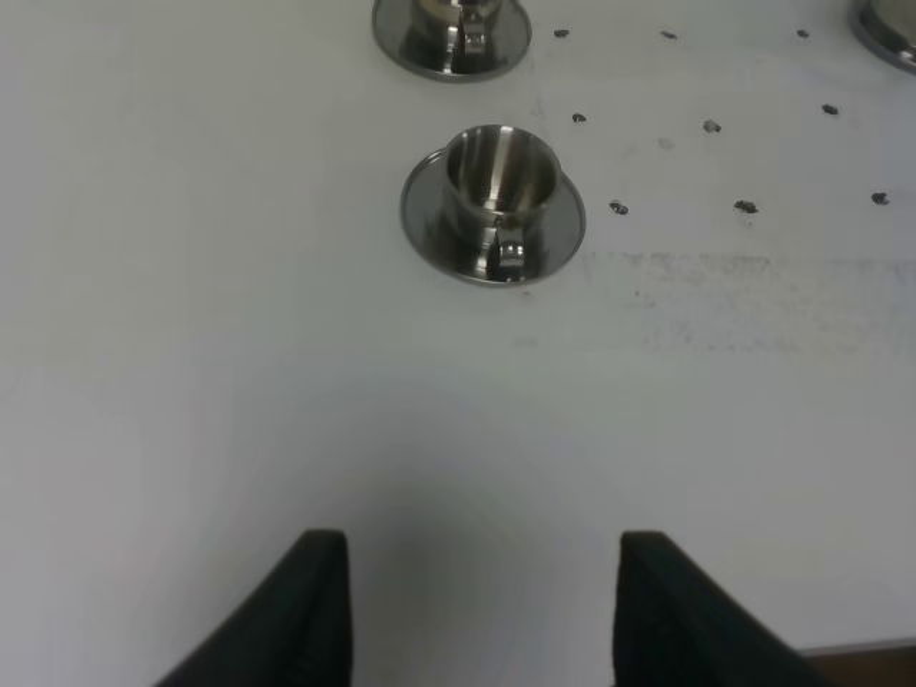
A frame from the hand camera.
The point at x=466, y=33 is 2.1 cm above the table.
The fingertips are 22.2 cm off the table.
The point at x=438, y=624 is 0.0 cm above the table.
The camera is 34.2 cm above the table.
